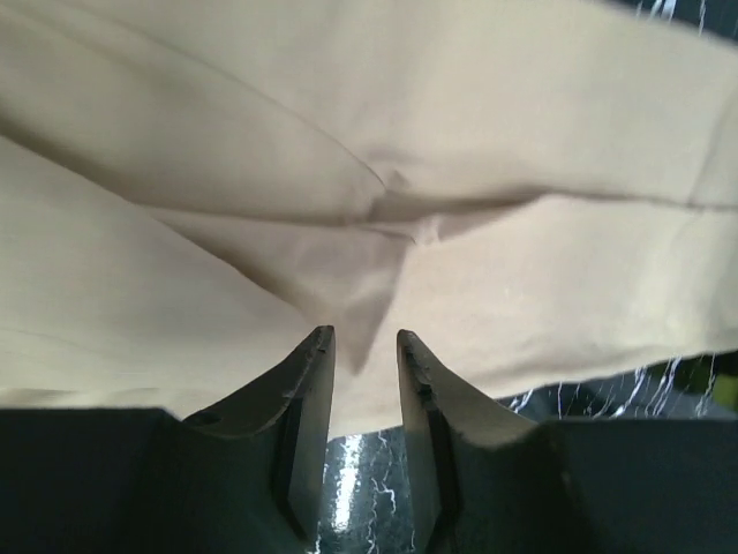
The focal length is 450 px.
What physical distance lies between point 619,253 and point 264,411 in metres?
0.279

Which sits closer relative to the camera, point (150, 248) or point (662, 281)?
point (150, 248)

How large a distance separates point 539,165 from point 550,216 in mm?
31

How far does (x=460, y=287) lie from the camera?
23.3 cm

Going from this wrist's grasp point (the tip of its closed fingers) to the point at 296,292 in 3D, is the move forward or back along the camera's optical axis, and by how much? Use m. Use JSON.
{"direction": "forward", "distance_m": 0.038}

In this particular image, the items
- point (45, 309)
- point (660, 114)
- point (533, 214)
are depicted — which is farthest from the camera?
point (660, 114)

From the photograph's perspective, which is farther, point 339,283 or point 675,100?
point 675,100

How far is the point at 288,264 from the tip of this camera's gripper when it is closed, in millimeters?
50

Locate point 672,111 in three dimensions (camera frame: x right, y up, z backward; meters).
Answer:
(0.177, 0.100, -0.261)

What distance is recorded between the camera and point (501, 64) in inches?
7.62

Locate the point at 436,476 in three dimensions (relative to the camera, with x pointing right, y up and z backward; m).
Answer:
(0.009, -0.027, -0.062)

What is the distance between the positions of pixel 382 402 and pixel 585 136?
17.6 centimetres

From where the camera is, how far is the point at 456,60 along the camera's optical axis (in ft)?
0.599

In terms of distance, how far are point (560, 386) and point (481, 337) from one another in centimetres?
11.1

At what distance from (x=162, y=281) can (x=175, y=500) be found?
13.2 cm

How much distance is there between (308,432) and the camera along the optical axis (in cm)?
8.9

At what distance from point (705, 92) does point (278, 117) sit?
26.7 centimetres

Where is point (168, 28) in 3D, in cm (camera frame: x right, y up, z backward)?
(-6.0, 7.5, -13.1)

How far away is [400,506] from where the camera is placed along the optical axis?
0.954ft

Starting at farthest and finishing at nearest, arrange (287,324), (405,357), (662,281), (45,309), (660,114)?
(662,281) > (660,114) > (287,324) > (45,309) > (405,357)

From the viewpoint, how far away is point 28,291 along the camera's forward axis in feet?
0.456

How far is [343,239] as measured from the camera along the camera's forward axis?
186 millimetres

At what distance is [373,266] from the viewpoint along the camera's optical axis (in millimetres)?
200

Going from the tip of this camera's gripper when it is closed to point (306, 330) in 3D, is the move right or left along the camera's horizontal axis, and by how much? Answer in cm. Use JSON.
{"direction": "left", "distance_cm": 2.6}

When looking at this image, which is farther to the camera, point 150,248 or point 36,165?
point 150,248

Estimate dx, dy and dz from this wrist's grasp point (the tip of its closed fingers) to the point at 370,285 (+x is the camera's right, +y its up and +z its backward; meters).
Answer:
(0.002, 0.017, -0.055)

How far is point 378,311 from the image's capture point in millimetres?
213
